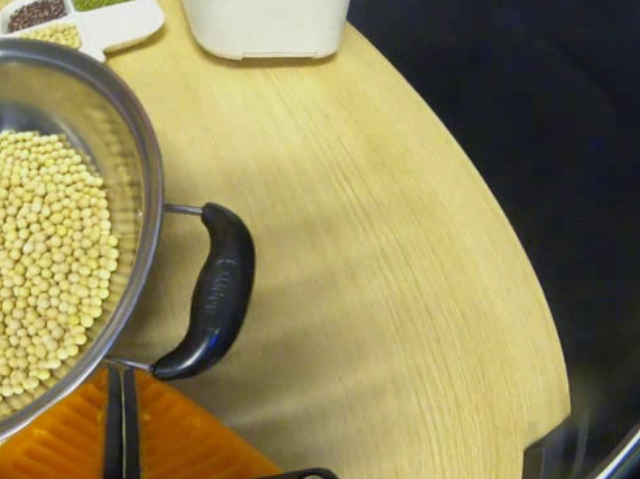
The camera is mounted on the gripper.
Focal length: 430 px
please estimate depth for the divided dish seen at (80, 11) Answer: 0.302 m
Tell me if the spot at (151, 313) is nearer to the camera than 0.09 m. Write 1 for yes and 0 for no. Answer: 0
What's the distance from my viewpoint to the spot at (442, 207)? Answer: 0.280 m
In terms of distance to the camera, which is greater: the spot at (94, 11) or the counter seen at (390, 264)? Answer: The spot at (94, 11)
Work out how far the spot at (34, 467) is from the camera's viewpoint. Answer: 0.068 m
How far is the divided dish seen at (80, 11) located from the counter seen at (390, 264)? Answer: 0.380 m
